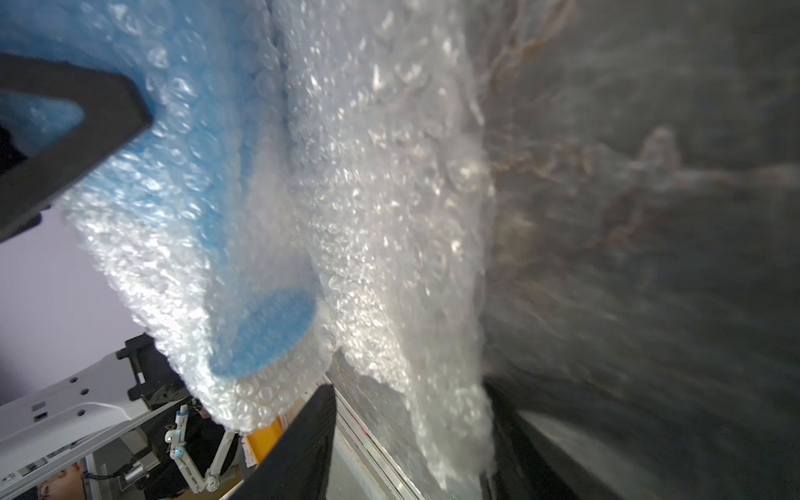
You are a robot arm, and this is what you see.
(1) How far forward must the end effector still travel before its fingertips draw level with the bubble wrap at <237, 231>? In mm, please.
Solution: Approx. 43 mm.
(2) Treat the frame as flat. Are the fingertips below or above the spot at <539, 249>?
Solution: Below.
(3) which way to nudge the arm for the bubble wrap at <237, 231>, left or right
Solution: Left!
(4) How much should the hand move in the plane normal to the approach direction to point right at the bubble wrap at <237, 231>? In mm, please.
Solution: Left: 70 mm, then up: 40 mm.
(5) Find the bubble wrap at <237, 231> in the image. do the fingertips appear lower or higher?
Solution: Lower.
